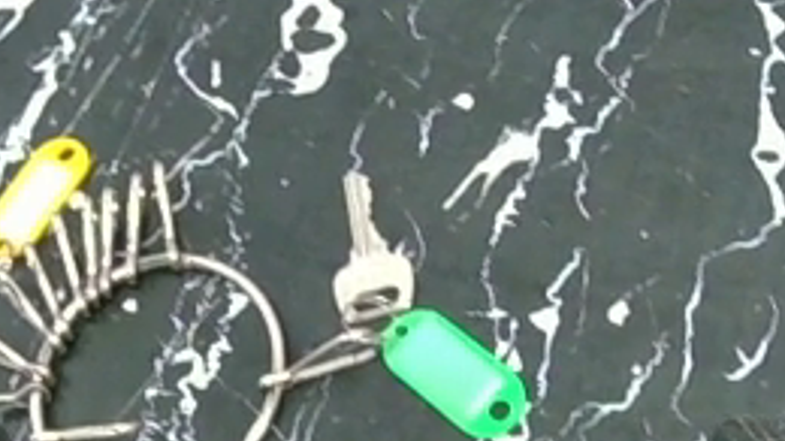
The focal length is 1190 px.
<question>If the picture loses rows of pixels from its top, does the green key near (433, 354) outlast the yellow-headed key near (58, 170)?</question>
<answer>yes</answer>
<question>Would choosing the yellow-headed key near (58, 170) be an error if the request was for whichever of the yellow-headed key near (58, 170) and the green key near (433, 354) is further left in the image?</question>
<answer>no</answer>
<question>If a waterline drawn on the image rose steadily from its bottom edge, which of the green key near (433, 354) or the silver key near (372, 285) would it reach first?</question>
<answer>the green key</answer>
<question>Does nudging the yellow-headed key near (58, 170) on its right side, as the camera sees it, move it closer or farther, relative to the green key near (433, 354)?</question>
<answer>farther</answer>
